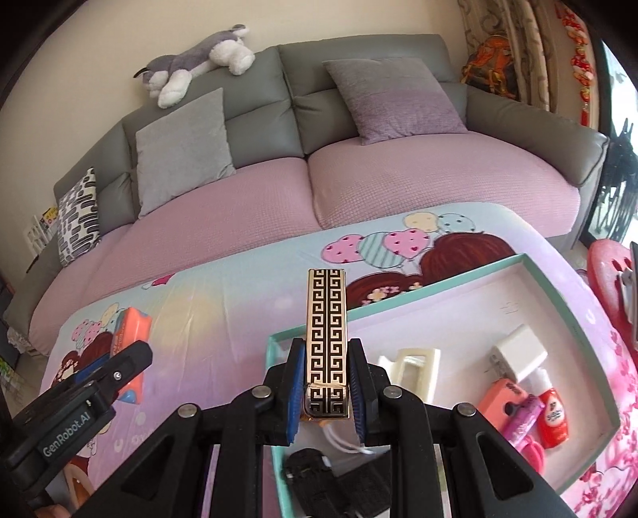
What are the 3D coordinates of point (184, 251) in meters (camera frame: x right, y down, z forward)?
(-0.283, -0.061, 0.440)

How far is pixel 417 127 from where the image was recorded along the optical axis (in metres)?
0.626

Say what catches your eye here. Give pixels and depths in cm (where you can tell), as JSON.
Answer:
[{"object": "salmon-pink gadget", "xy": [503, 401], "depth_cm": 13.2}, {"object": "tray", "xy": [423, 291], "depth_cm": 21.5}, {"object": "white plug", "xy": [518, 353], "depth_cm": 14.6}, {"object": "plush husky", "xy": [199, 60]}, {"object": "red tube", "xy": [552, 416]}, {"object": "cream clip", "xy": [411, 373], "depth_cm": 16.8}]

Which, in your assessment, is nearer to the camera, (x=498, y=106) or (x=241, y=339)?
(x=241, y=339)

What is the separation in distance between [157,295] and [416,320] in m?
0.390

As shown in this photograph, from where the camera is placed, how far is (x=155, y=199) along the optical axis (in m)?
0.664

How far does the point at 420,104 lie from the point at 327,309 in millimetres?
819

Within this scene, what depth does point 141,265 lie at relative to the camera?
455 mm

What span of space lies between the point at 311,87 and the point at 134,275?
872 millimetres

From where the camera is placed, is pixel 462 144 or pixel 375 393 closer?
pixel 375 393

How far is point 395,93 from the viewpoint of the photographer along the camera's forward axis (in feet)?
1.937

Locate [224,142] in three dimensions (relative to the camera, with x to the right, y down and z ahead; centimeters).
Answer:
(-33.5, -47.3, 68.5)

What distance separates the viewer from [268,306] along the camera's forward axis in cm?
28.2

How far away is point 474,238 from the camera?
27.8 centimetres

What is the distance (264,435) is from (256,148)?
89.4 centimetres

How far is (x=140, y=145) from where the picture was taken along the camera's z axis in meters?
0.637

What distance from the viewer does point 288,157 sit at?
0.801 metres

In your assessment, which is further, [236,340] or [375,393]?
[236,340]
